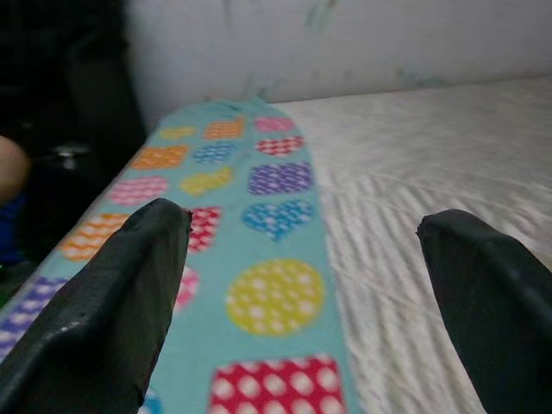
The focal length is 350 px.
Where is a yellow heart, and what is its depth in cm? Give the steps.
Location: (202, 183)
Edge pixels: (182, 190), (232, 170)
Size in pixels = √((232 − 182)² + (190 − 170)²) = 54 px
Actual size ≈ 12.1 cm
Distance = focal length × actual size / size in pixels = 350 × 12.1 / 54 = 78.4 cm
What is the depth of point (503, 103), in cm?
99.9
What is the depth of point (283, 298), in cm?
45.6
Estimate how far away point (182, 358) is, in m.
0.399
